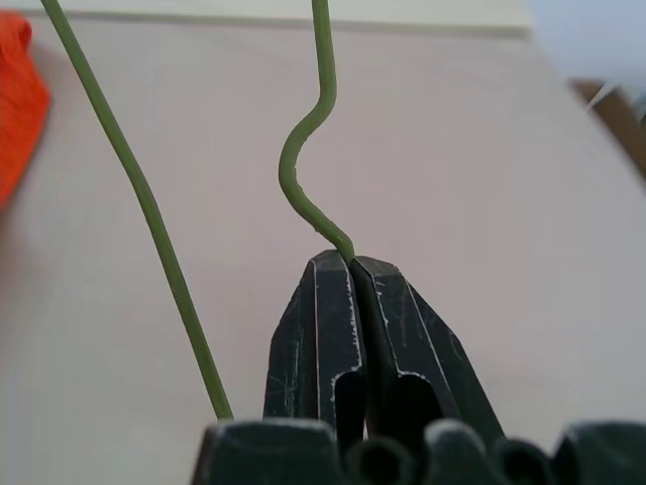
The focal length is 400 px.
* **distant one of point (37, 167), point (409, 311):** Point (37, 167)
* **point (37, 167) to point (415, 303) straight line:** 24.2 cm
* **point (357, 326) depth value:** 6.5 cm
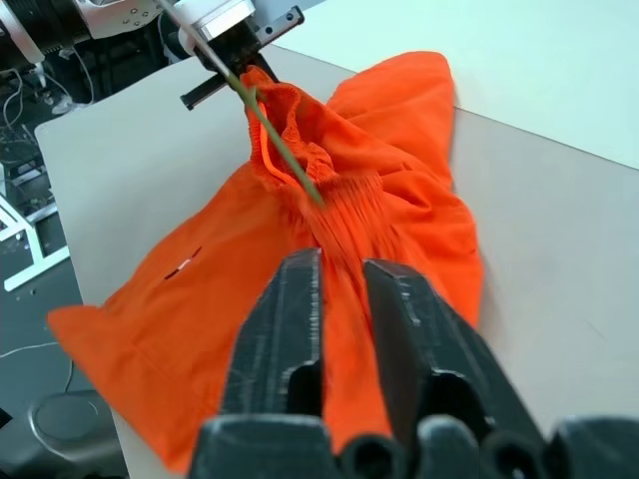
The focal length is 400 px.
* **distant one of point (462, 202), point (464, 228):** Point (462, 202)
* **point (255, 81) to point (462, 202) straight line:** 17.5 cm
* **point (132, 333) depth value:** 27.1 cm
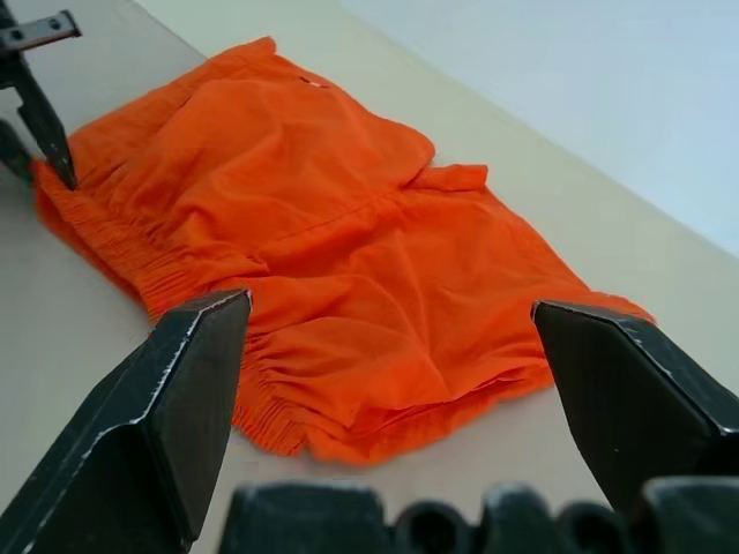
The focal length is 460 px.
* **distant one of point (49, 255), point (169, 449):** Point (49, 255)
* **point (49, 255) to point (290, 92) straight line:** 23.9 cm
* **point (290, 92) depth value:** 40.9 cm
